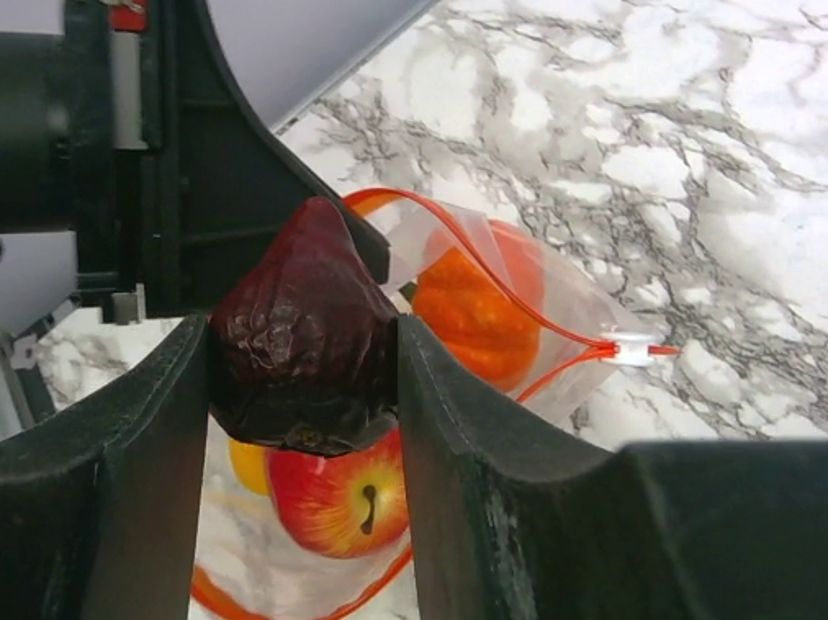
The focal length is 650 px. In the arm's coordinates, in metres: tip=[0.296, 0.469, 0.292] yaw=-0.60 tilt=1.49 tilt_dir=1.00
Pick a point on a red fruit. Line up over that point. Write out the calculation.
Red fruit: at (303, 357)
Spot straight below the gripper: (308, 332)
Error right in the picture ≈ 0.005 m
Error up in the picture ≈ -0.012 m
Picture right, in the arm's axes = (cos(yaw), sin(yaw)) = (cos(-0.60), sin(-0.60)) = (0.825, -0.565)
Picture up, in the arm's axes = (-sin(yaw), cos(yaw)) = (0.565, 0.825)
Move = error right · picture right + error up · picture up = 0.005 · (0.825, -0.565) + (-0.012) · (0.565, 0.825) = (-0.003, -0.013) m
Target = tip + move = (0.296, 0.469) + (-0.003, -0.013) = (0.293, 0.456) m
Distance to move = √((-0.003)² + (-0.013)²) = 0.013 m
Lined up before the move (within 0.02 m)? 0.013 < 0.02, so yes
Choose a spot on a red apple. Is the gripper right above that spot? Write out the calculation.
Red apple: at (342, 504)
Spot straight below the gripper: (308, 332)
Error right in the picture ≈ -0.039 m (measured in the arm's xy plane; from this camera angle, the point appears right of the landing spot)
Error up in the picture ≈ -0.007 m
Picture right, in the arm's axes = (cos(yaw), sin(yaw)) = (cos(-0.60), sin(-0.60)) = (0.825, -0.565)
Picture up, in the arm's axes = (-sin(yaw), cos(yaw)) = (0.565, 0.825)
Move = error right · picture right + error up · picture up = -0.039 · (0.825, -0.565) + (-0.007) · (0.565, 0.825) = (-0.036, 0.016) m
Target = tip + move = (0.296, 0.469) + (-0.036, 0.016) = (0.260, 0.485) m
Distance to move = √((-0.036)² + 0.016²) = 0.039 m
Lined up (within 0.02 m)? 0.039 ≥ 0.02, so no
